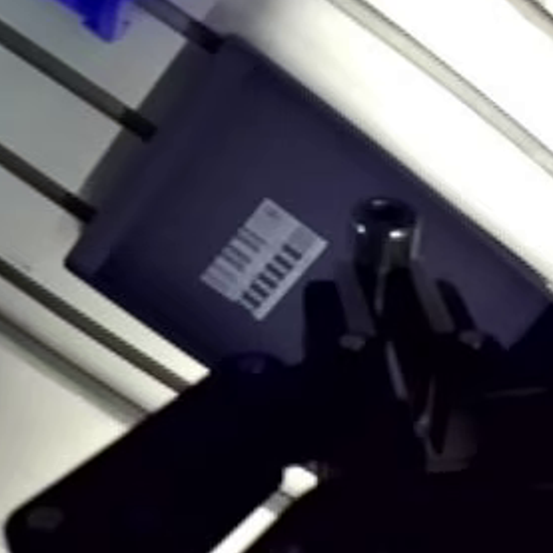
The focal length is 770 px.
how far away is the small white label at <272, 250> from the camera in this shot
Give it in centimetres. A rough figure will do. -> 35
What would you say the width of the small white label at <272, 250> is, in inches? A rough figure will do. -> 2
